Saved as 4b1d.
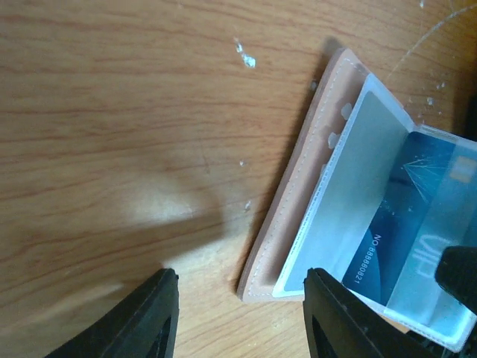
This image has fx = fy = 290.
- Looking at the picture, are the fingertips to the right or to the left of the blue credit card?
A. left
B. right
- A
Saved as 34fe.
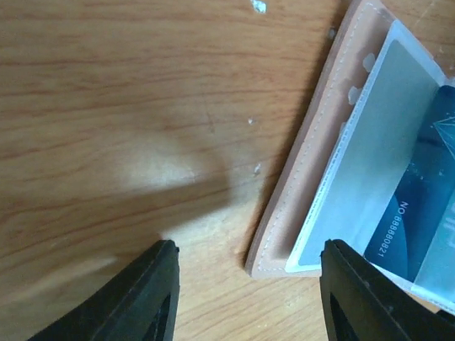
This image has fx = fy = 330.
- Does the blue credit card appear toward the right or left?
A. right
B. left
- A
